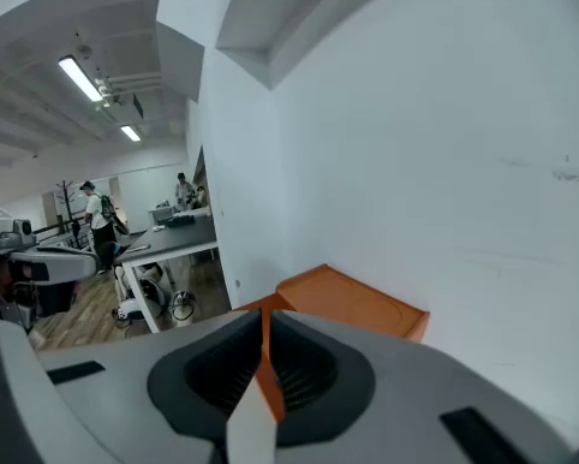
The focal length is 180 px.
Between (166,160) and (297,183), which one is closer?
(297,183)

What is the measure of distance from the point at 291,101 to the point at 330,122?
16.6cm

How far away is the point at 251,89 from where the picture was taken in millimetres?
457

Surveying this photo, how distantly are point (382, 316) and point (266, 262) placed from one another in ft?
1.317

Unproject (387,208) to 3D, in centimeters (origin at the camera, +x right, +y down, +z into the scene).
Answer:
(16.2, -3.7, 28.5)

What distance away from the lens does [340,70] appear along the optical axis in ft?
0.877

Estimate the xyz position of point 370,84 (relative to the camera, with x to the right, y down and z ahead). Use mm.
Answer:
(140, -235, 235)

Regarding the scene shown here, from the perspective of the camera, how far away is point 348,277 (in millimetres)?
388

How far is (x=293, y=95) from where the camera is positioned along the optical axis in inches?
15.75

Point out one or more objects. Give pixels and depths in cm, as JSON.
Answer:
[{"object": "box", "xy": [352, 301], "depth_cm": 31.5}]

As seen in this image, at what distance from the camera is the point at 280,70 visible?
409 millimetres

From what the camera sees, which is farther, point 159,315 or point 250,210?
point 159,315

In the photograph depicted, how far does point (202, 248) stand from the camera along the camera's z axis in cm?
111.2

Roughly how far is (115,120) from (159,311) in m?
4.346

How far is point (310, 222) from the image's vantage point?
1.574ft

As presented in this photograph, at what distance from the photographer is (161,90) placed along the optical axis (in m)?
2.482

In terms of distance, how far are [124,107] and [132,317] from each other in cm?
382.6

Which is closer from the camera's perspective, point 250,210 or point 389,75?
point 389,75
